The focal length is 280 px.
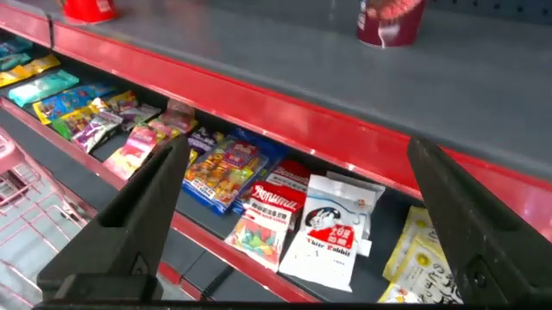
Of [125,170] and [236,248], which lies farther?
[125,170]

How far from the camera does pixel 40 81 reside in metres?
1.03

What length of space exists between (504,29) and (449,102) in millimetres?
224

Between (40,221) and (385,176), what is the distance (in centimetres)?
146.1

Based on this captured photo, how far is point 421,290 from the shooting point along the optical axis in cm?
49.0

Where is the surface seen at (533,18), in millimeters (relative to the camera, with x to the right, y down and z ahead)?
(321, -172, 353)

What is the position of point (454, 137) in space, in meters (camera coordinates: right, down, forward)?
(0.115, -0.012, 0.181)

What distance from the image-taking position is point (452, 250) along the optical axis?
95mm

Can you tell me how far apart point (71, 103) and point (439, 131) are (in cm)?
107.9

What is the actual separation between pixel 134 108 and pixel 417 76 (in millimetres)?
919

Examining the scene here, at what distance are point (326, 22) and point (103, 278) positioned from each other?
14.99 inches

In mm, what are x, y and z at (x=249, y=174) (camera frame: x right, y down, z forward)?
(-63, 45, 678)

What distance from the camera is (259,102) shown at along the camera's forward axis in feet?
0.79

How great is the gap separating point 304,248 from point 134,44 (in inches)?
17.21

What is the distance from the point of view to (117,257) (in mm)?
70

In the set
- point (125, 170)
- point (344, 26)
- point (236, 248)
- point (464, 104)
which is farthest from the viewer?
point (125, 170)

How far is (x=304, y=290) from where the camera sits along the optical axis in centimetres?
51.8

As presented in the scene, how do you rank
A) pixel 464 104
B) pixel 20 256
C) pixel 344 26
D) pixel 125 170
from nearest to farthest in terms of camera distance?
pixel 464 104 → pixel 344 26 → pixel 125 170 → pixel 20 256

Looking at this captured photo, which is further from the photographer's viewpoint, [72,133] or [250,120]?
[72,133]

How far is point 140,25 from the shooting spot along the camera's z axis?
357mm

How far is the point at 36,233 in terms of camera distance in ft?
3.80

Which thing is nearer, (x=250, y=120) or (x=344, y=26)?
(x=250, y=120)

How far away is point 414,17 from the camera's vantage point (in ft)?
0.91
